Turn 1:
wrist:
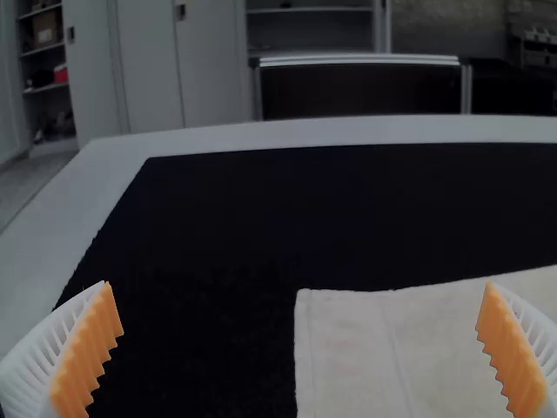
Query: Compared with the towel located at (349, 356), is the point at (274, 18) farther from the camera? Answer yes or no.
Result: Yes
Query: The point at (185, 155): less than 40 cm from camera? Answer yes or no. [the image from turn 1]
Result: No
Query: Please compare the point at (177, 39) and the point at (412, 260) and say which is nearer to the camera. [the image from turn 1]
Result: The point at (412, 260)
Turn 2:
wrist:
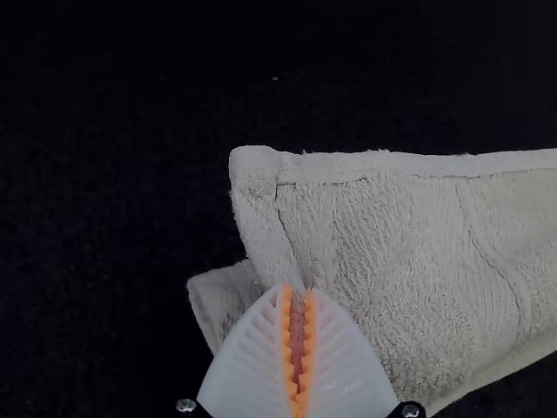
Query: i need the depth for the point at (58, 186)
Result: 18.4 cm
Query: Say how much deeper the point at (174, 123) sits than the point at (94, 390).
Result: 5.7 cm
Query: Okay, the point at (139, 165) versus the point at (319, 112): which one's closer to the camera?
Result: The point at (139, 165)
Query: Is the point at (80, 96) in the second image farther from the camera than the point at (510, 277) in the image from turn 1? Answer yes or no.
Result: No
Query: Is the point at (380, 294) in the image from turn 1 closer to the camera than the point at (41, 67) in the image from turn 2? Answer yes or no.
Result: No
